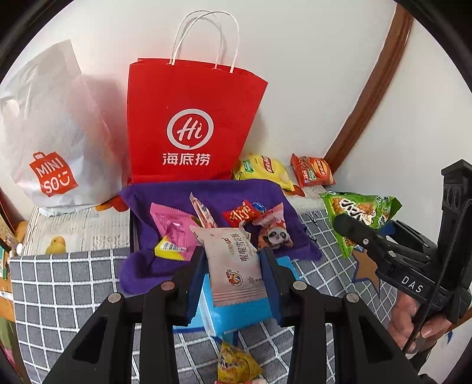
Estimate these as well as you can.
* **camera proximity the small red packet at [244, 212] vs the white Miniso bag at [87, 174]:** white Miniso bag
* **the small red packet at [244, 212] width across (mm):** 39
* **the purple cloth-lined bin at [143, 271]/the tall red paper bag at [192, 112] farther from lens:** tall red paper bag
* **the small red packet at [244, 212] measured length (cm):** 7
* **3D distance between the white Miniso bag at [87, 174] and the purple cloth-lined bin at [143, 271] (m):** 0.19
